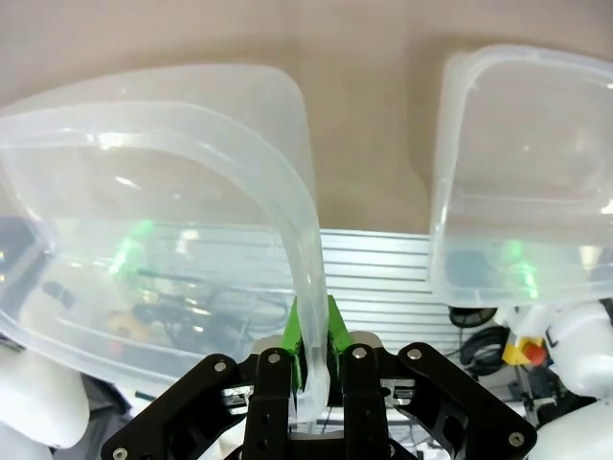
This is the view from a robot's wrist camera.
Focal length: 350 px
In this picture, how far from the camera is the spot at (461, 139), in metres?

0.281 metres

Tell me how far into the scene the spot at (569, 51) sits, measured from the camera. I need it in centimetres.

20.9 centimetres

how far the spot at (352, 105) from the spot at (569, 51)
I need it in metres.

0.210 metres

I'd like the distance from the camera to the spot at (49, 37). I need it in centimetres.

23.8 centimetres

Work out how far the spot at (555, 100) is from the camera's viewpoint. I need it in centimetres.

24.0 centimetres

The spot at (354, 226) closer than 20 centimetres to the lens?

nope

